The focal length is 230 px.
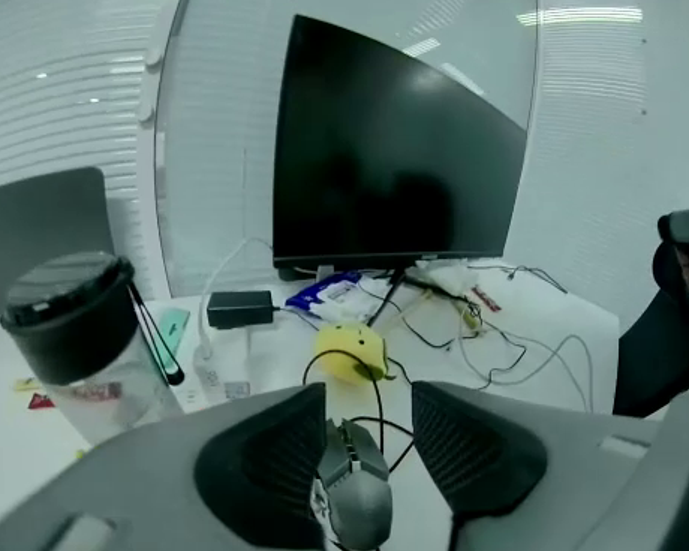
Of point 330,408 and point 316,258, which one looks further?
point 316,258

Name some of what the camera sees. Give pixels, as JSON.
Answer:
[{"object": "mouse", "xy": [358, 493]}]

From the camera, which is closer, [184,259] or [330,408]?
[330,408]

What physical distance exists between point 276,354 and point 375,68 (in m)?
0.45

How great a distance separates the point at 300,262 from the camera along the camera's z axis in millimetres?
350

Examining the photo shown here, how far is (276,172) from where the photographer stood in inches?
11.27

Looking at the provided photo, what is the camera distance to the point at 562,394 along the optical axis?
0.810 feet

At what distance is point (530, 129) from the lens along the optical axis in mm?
730

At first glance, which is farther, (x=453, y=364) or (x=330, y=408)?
(x=453, y=364)

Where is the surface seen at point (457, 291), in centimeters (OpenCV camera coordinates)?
(26.6, 3.8, 49.1)

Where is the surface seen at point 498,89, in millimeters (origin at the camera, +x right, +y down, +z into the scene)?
(547, -700, 577)

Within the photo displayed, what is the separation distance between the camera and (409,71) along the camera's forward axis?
284 millimetres

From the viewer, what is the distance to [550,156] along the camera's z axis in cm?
68.3

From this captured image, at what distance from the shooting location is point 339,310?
0.39m

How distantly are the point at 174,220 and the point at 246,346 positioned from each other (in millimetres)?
286

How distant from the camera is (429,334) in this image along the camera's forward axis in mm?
392

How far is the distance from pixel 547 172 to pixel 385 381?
110.7 centimetres

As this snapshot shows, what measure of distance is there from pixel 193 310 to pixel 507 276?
96.6cm
